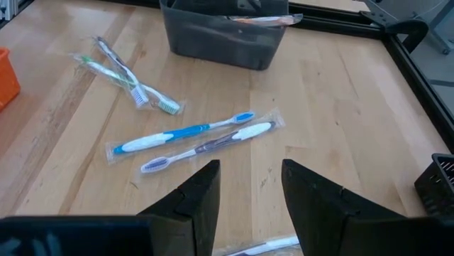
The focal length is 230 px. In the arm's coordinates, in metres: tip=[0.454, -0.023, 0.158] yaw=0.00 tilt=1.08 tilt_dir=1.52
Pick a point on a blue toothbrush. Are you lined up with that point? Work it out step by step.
Blue toothbrush: at (184, 133)
Spot straight below the gripper: (222, 248)
Error right in the picture ≈ -0.053 m
Error up in the picture ≈ 0.129 m
Picture right, in the arm's axes = (cos(yaw), sin(yaw)) = (cos(0.00), sin(0.00)) = (1.000, 0.000)
Picture up, in the arm's axes = (-sin(yaw), cos(yaw)) = (0.000, 1.000)
Move = error right × picture right + error up × picture up = -0.053 × (1.000, 0.000) + 0.129 × (0.000, 1.000) = (-0.053, 0.129) m
Goal = tip + move = (0.454, -0.023) + (-0.053, 0.129) = (0.401, 0.106) m
Distance to move = √((-0.053)² + 0.129²) = 0.139 m
Lined up (within 0.02 m)? 0.139 ≥ 0.02, so no
